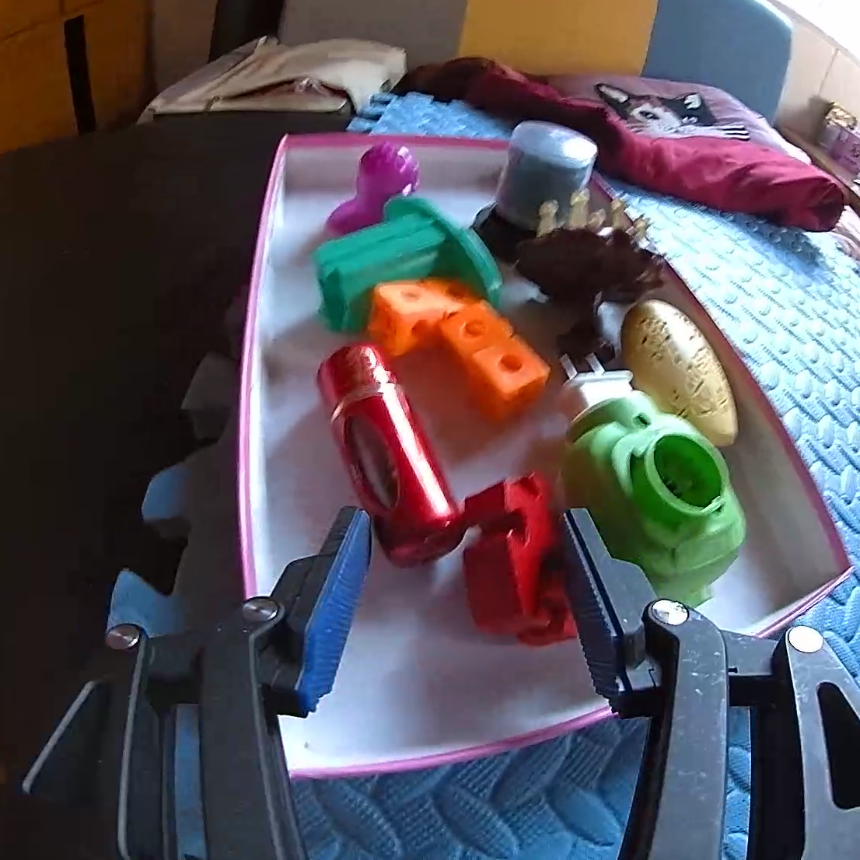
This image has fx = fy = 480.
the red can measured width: 2.3 cm.
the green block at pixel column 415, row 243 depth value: 17.5 cm.
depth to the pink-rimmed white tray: 11.1 cm.
